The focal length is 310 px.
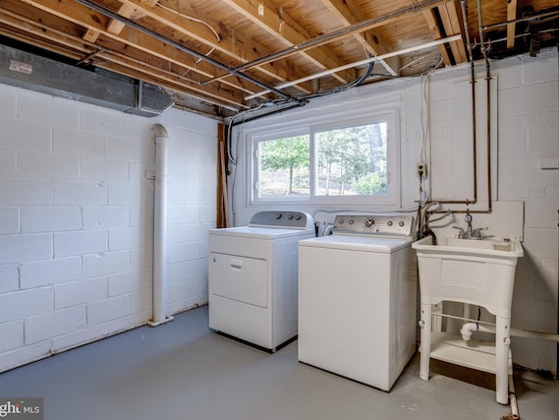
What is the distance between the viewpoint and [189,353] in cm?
247

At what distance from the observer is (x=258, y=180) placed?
3.65 metres

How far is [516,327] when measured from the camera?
2.12 metres

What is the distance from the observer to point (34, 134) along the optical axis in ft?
7.74

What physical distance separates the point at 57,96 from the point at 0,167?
2.22ft

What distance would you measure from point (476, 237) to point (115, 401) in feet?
8.62

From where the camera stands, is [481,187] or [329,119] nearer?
[481,187]

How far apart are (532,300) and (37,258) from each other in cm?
361

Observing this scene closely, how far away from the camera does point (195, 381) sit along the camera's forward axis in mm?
2079

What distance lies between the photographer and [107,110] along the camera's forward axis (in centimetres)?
277

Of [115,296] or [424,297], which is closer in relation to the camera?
[424,297]

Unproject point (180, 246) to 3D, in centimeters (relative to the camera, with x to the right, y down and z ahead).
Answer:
(-107, 40, 337)

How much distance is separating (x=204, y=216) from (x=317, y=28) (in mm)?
2319

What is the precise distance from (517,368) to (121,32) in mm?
3559

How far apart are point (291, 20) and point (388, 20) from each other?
2.11 ft

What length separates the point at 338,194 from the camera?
116 inches

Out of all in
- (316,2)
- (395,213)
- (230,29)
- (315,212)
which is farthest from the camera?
(315,212)

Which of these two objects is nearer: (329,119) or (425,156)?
(425,156)

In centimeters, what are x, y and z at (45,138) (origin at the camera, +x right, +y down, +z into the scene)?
(-179, -55, 241)

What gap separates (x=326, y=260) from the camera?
2.10m

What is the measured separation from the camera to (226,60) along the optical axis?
8.40ft

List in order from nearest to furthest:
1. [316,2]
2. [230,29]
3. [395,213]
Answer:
1. [316,2]
2. [230,29]
3. [395,213]

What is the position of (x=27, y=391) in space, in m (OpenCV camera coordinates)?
(-1.59, 1.15, 1.99)
